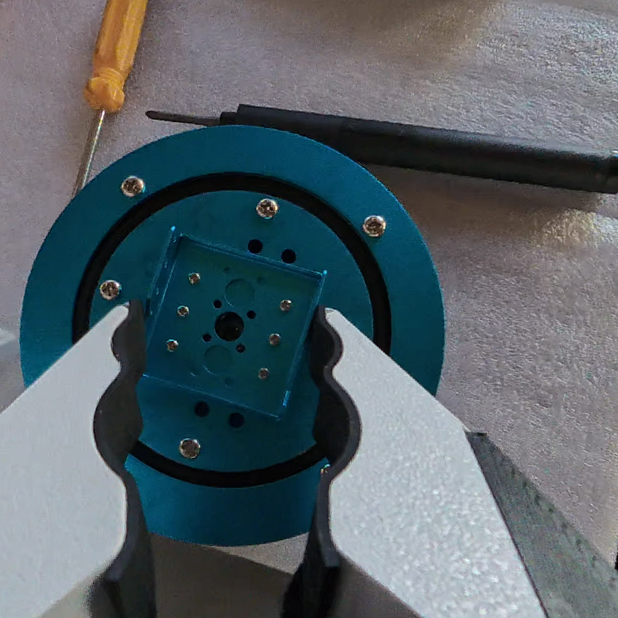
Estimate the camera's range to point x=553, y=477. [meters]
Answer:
roughly 0.228 meters
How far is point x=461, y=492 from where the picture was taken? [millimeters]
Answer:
roughly 83 millimeters
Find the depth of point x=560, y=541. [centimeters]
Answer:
roughly 7.6 centimeters
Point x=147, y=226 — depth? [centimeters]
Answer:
roughly 16.1 centimeters
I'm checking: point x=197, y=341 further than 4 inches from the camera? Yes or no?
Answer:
yes
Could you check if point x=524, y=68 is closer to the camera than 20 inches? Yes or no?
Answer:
yes
